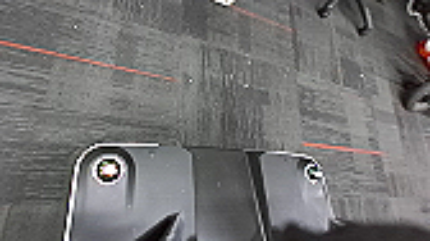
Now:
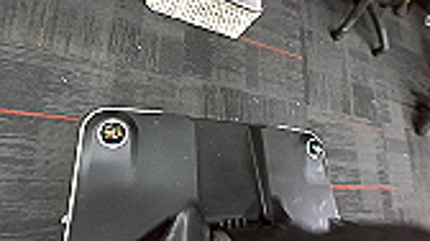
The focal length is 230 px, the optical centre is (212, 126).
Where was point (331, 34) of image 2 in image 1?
[318, 12]
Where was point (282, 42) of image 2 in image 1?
[272, 14]
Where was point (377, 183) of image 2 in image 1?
[367, 148]
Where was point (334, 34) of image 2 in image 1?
[320, 12]
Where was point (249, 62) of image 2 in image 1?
[242, 29]
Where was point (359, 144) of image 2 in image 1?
[349, 112]
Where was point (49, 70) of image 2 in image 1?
[62, 16]
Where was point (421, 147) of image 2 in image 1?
[408, 121]
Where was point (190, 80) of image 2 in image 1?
[188, 39]
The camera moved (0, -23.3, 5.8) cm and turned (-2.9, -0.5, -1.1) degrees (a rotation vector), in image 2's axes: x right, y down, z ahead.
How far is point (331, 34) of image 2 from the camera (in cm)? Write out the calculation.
Same point in image 1: (318, 12)
Lens distortion: small
With the camera's turn undone = (318, 12) rotated by (2.9, 0.5, 1.1) degrees = (326, -1)
Shift in y = -1 - 34 = -35 px
Pixels from centre = -1 - 126 = -127 px
Depth = (focal length · move down - pixels from centre · move ahead) / shift = (230 · (-23.3) - (-127) · 5.8) / (-35) = (-5359 - (-736.6)) / (-35) = -4622.4 / (-35) = 132.1 cm
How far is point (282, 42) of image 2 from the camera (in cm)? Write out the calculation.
Same point in image 1: (272, 14)
Lens distortion: small
With the camera's turn undone = (272, 14) rotated by (2.9, 0.5, 1.1) degrees = (278, 0)
Shift in y = 0 - 42 = -42 px
Pixels from centre = 0 - 126 = -126 px
Depth = (focal length · move down - pixels from centre · move ahead) / shift = (230 · (-23.3) - (-126) · 5.8) / (-42) = (-5359 - (-730.8)) / (-42) = -4628.2 / (-42) = 110.2 cm
